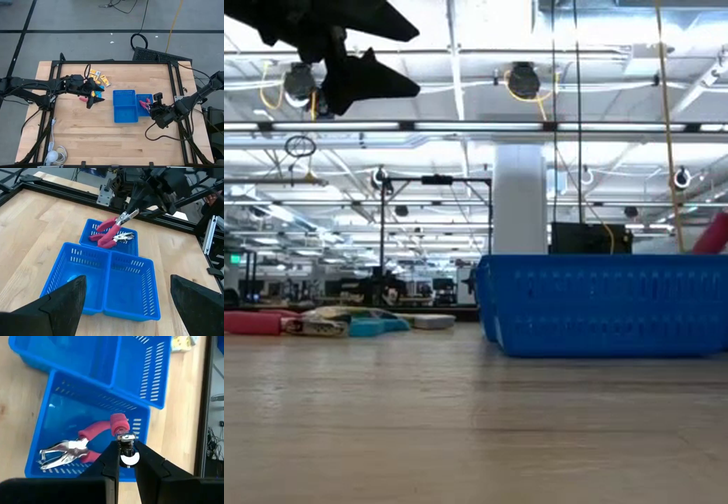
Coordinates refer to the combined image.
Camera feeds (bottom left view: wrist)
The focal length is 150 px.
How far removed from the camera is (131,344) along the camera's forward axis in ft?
0.949

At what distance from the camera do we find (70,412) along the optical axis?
0.212m

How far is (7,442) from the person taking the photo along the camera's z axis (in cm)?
16.8

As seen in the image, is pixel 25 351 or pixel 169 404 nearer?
pixel 25 351

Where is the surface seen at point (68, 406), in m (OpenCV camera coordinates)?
(-0.061, -0.019, 0.211)

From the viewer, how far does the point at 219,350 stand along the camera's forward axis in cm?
282.6

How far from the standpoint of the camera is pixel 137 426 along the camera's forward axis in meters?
0.238

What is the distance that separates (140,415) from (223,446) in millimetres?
2805

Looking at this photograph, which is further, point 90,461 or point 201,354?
point 201,354

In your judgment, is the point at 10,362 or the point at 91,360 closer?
the point at 10,362

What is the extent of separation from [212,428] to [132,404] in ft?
9.122

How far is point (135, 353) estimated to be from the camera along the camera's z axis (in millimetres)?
292

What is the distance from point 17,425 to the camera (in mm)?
174

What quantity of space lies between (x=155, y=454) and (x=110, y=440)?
0.173 meters

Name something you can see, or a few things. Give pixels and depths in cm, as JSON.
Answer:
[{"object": "small blue bin", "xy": [54, 410], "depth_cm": 19.9}]

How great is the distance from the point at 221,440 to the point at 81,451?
292.5cm

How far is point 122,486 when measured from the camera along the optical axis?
0.867 ft

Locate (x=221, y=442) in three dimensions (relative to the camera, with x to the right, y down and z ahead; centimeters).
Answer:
(177.3, 36.7, 243.2)
